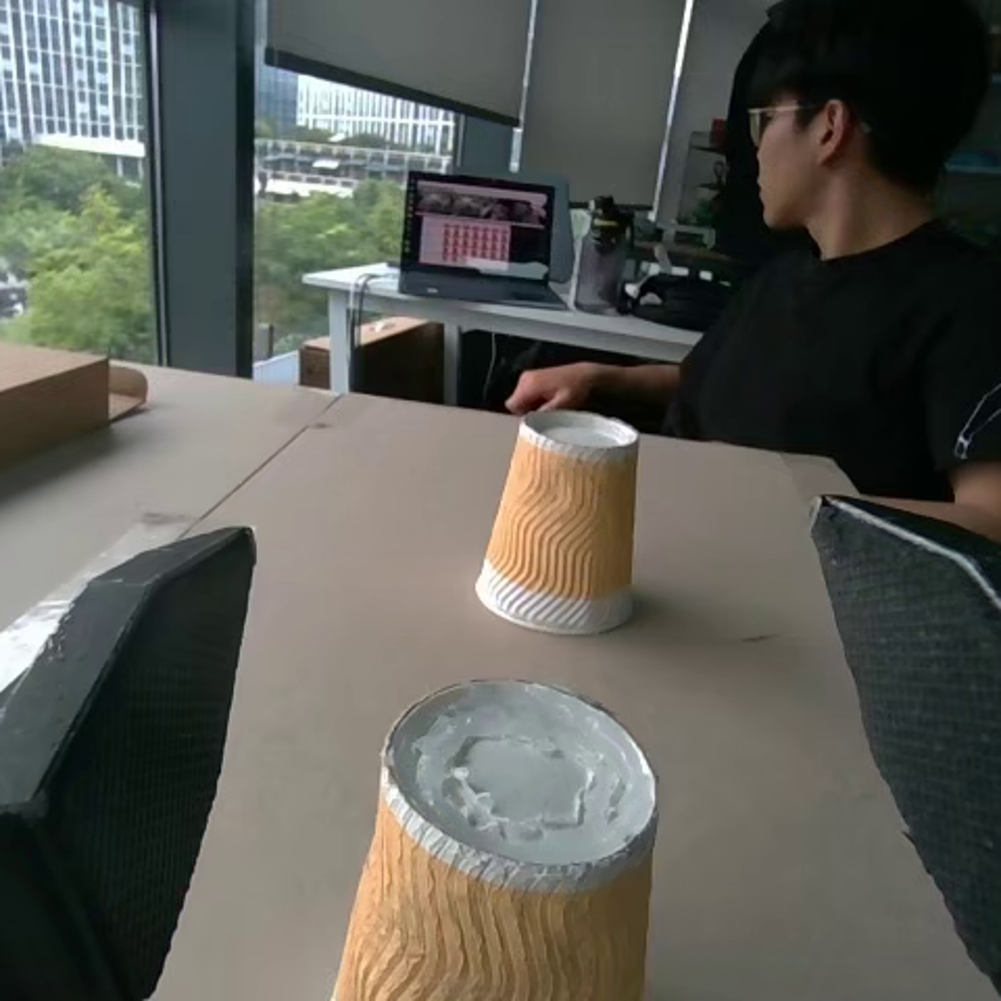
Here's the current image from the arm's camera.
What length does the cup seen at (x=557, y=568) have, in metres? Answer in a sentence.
Based on the photo, the length of the cup seen at (x=557, y=568) is estimated at 0.101 metres.
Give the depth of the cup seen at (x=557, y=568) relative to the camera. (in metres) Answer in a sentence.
Along the camera's viewing axis, the cup seen at (x=557, y=568) is 0.357 metres out.
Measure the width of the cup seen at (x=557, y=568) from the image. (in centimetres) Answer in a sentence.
The real width of the cup seen at (x=557, y=568) is roughly 6.0 centimetres.
